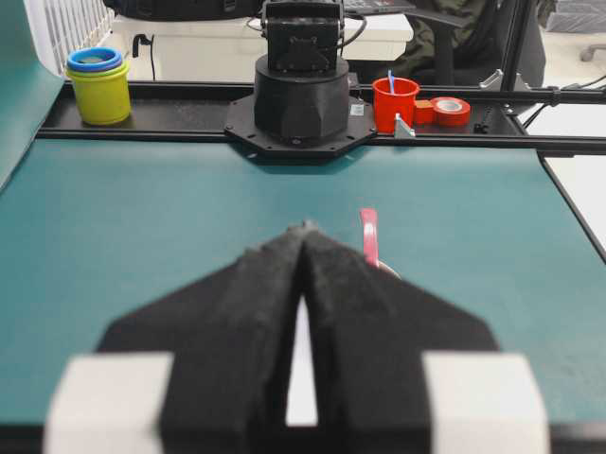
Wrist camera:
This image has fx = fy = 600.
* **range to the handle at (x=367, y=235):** 52.7 centimeters
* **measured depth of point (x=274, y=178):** 70.8 centimeters
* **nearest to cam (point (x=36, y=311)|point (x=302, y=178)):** Point (x=36, y=311)
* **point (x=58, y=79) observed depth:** 85.5 centimeters
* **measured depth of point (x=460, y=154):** 76.6 centimeters
